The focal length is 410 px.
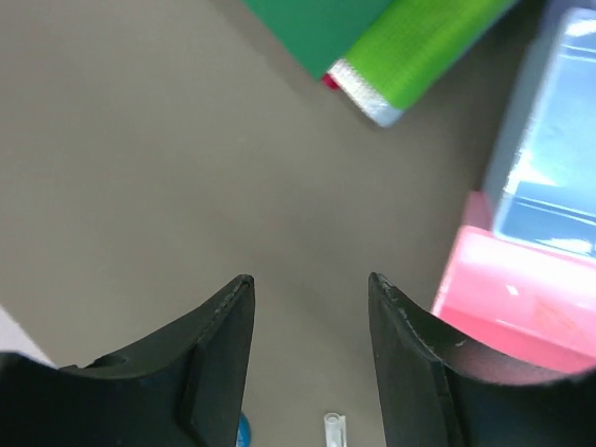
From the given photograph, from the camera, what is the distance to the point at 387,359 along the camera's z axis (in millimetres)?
105

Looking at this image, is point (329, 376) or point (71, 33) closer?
point (329, 376)

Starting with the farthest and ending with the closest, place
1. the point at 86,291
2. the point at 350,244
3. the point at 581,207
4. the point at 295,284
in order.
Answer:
the point at 86,291
the point at 295,284
the point at 350,244
the point at 581,207

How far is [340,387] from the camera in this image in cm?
28.7

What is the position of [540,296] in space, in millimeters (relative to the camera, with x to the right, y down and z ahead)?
(129, 39, 215)

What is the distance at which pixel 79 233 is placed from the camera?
0.359m

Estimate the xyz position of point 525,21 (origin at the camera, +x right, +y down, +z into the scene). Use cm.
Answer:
(10.9, -9.6, 19.5)

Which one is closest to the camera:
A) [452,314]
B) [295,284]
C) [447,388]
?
[447,388]

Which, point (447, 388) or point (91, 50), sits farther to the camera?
point (91, 50)

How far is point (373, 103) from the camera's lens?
0.211m

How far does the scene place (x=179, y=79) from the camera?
11.11 inches

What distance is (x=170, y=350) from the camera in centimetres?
8.2

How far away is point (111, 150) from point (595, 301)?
33.2 cm

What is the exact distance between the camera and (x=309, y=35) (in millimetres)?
200

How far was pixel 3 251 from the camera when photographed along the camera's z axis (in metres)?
0.410

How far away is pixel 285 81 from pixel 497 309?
7.13 inches

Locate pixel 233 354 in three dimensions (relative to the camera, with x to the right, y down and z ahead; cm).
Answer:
(-1.8, 3.6, 11.3)

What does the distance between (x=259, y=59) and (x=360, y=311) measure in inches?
6.72

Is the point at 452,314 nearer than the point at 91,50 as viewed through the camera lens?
Yes

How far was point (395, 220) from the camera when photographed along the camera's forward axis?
244 mm

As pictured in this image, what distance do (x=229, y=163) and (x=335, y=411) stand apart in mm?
190

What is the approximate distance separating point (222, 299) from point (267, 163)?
0.538 ft

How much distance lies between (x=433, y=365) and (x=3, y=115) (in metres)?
0.421
